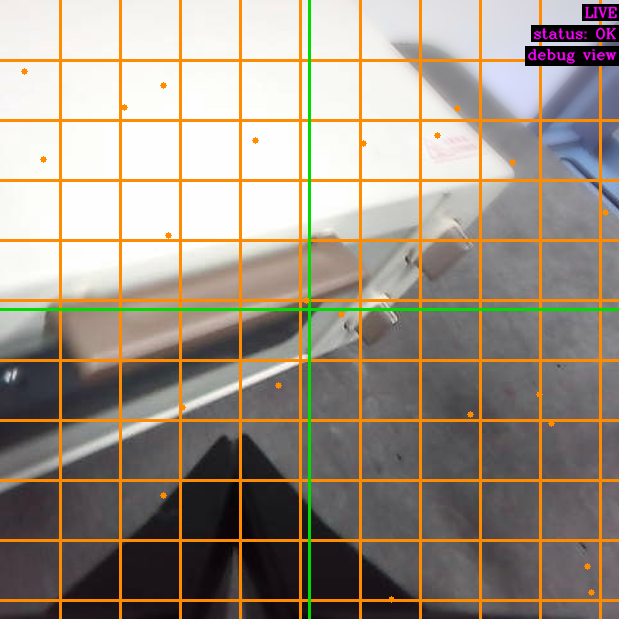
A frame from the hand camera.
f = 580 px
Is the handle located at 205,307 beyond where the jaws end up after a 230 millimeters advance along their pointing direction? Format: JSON {"estimate": false}
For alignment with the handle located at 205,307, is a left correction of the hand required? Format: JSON {"estimate": true}
